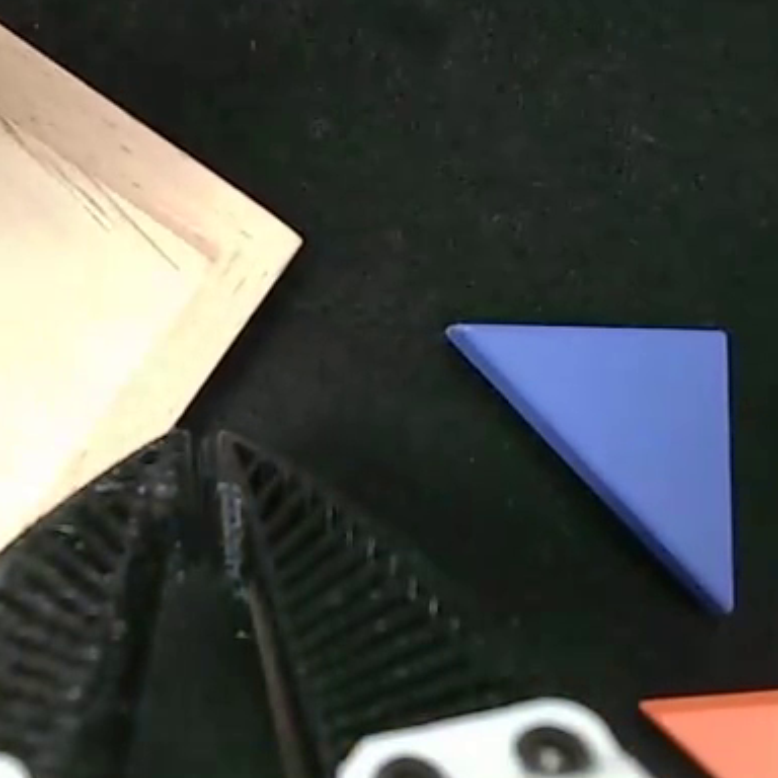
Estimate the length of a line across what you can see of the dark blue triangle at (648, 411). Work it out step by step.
Physical size ≈ 3.5 cm
Edges: (581, 477), (727, 336)
Apparent size = √((727 - 581)² + (477 - 336)²) = 203 px
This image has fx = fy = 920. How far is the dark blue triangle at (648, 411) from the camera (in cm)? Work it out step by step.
Distance = focal length × physical size / apparent size = 920 × 3.5 / 203 = 15.9 cm
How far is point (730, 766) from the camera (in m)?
0.150
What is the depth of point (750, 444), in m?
0.165
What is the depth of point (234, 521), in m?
0.120
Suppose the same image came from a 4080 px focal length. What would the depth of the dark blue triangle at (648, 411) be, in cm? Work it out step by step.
Distance = focal length × physical size / apparent size = 4080 × 3.5 / 203 = 70.3 cm
